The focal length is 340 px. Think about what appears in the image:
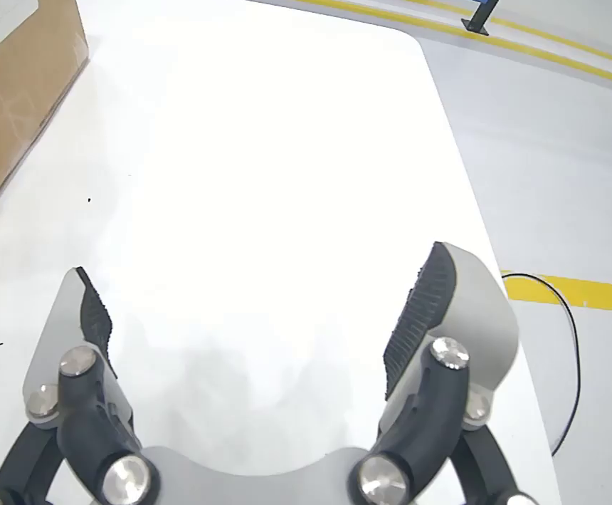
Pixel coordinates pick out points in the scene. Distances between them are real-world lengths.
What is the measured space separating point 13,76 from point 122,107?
0.073 meters

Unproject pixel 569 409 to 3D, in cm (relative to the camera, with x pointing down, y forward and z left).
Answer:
(38.3, 88.9, -63.9)

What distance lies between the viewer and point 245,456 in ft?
0.545

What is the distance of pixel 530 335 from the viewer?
0.976 metres

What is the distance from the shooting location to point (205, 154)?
242 mm

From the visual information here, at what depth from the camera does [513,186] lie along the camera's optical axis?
1301mm

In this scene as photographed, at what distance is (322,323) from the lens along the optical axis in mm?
205

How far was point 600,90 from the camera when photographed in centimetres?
193.2

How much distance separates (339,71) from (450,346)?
31.1 centimetres

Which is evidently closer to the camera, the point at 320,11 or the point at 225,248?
the point at 225,248

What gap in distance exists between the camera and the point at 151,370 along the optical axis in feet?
0.565

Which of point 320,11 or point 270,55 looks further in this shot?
point 320,11

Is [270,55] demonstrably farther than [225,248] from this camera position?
Yes

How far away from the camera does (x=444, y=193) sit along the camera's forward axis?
0.276 metres

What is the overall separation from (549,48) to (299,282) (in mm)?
2624

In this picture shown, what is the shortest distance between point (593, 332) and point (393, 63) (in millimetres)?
1085

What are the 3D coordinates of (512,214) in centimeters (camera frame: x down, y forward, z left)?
(-12.6, 122.4, -70.0)

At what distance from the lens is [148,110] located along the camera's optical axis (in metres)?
0.250

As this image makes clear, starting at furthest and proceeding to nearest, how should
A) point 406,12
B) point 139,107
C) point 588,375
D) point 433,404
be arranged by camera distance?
point 406,12 → point 588,375 → point 139,107 → point 433,404

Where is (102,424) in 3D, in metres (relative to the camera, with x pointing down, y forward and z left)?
(0.034, 0.066, 0.040)

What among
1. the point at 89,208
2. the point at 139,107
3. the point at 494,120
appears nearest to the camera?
the point at 89,208

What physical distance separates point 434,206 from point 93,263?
0.235 m

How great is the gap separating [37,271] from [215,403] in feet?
0.403
